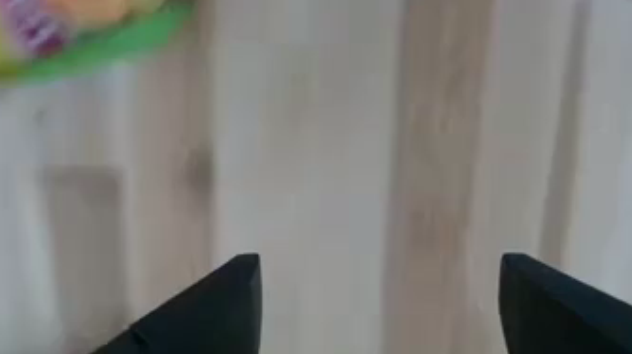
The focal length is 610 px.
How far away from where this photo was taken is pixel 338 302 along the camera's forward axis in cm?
32.8

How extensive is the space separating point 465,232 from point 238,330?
0.846 ft

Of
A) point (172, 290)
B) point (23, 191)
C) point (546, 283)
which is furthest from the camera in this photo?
point (172, 290)

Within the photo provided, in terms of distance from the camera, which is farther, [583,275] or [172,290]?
[583,275]

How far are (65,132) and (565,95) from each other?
0.248 metres

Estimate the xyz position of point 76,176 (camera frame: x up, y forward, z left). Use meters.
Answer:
(0.000, 0.287, 0.112)

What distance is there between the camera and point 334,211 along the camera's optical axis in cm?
31.3

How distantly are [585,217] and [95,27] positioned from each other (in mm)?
269

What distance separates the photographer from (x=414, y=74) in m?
0.300

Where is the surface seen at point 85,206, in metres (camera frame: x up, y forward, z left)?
(-0.014, 0.292, 0.109)

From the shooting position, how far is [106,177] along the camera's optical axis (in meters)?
0.290

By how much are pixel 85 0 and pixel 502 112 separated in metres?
0.203

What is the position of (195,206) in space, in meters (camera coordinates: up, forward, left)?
(-0.014, 0.300, 0.059)

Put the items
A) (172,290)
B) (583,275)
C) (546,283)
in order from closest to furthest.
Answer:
(546,283), (172,290), (583,275)

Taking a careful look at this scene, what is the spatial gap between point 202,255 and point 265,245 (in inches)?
1.24

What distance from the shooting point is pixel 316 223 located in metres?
0.313

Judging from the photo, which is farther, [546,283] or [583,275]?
[583,275]

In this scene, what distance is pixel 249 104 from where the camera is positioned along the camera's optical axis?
11.45 inches

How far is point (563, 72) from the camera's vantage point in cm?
31.2

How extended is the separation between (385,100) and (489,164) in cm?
6.7

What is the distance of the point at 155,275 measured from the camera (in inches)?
12.09

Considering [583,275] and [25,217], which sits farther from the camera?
[583,275]

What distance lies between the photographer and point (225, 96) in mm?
288
